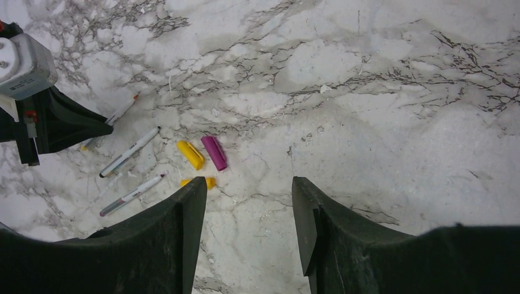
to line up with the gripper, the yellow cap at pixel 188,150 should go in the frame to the right.
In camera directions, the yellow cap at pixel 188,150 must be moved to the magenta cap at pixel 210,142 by 3 cm right, 1 cm up and 1 cm back.
